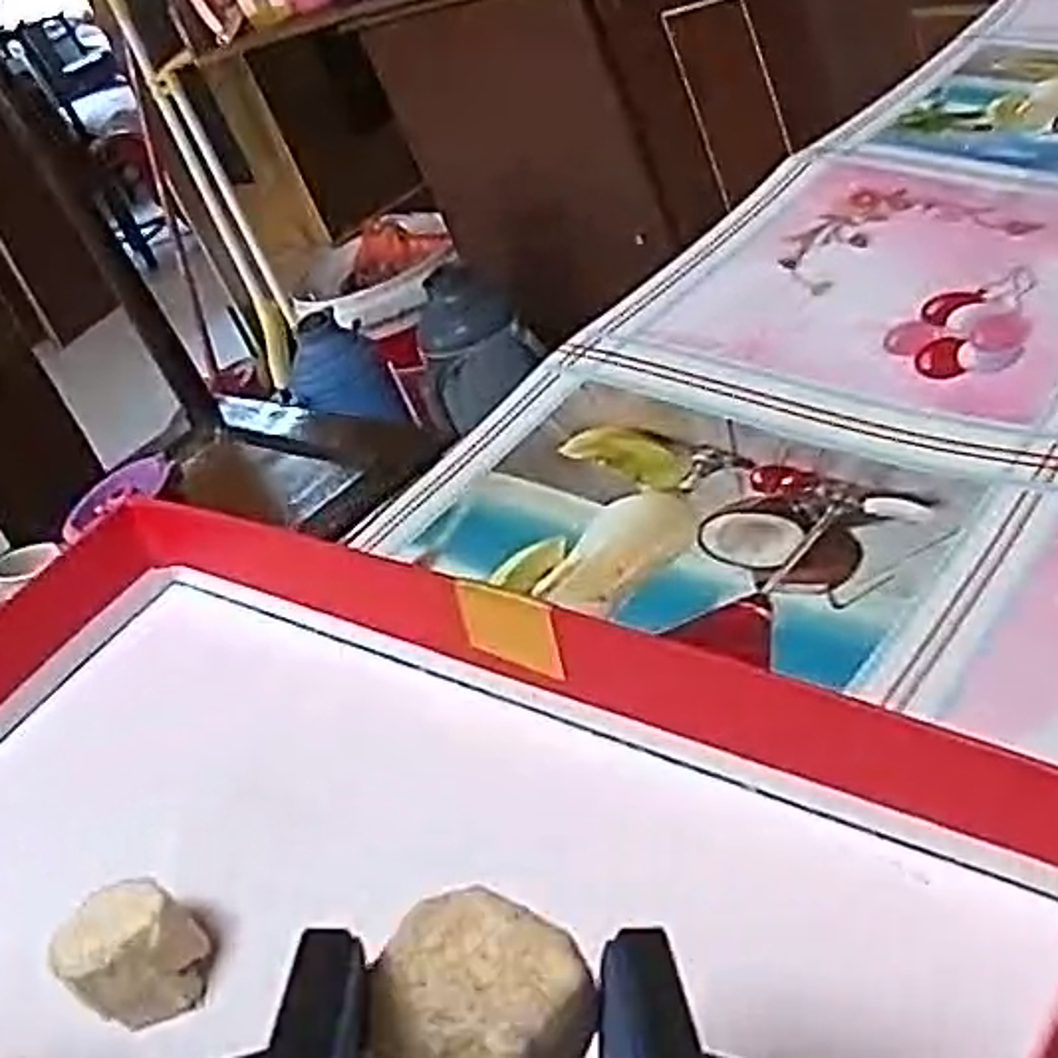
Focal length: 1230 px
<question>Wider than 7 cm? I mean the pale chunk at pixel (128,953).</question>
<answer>no</answer>
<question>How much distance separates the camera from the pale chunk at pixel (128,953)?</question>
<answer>20.0 cm</answer>
